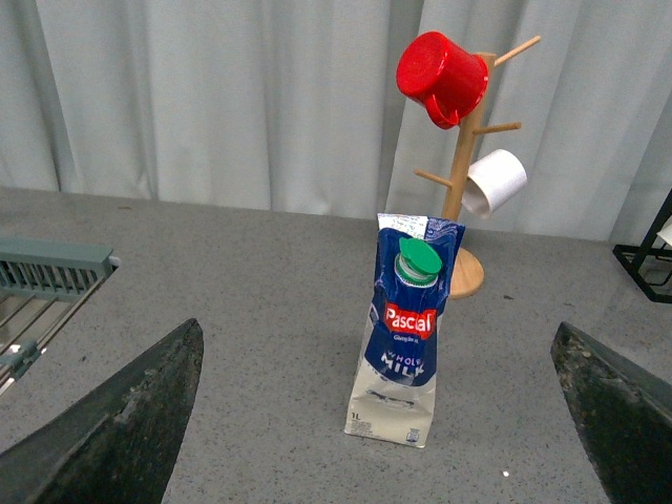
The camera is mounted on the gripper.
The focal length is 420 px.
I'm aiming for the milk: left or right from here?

right

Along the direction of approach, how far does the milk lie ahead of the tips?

~14 cm

